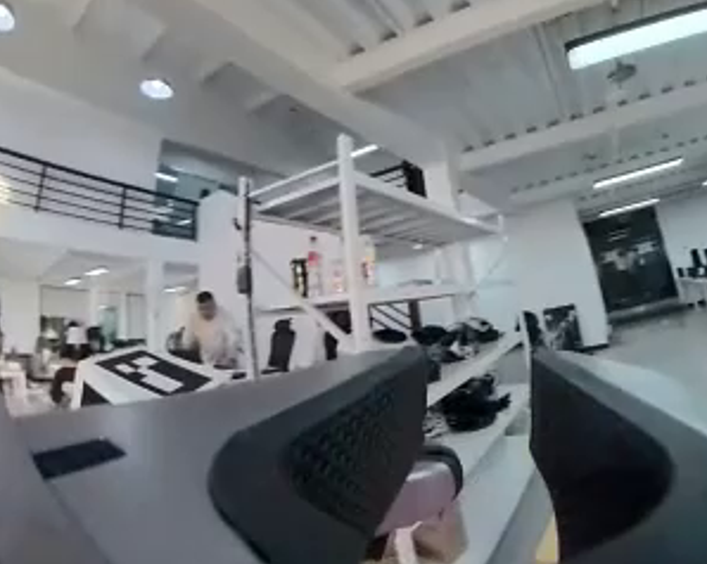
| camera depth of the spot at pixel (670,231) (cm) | 415 |
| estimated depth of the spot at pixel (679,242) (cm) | 409 |
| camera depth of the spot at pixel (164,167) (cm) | 693 |
